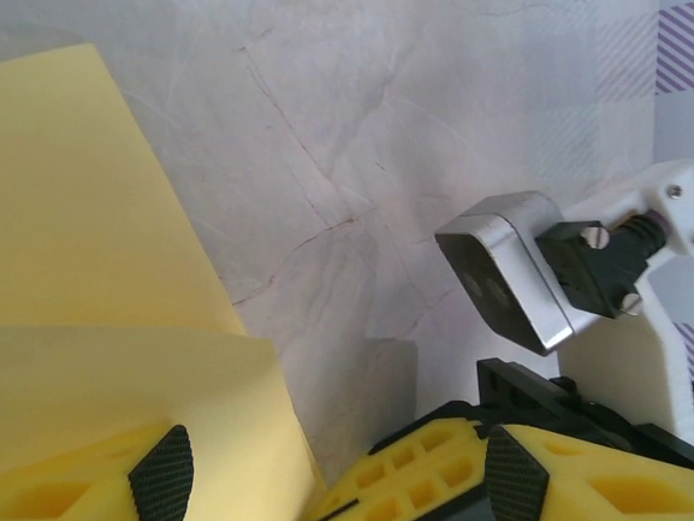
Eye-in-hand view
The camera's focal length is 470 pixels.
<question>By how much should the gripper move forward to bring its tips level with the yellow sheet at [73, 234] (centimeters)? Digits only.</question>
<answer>1.7</answer>
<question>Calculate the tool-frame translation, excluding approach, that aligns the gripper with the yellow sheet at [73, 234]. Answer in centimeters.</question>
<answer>left: 5.1, up: 3.9</answer>
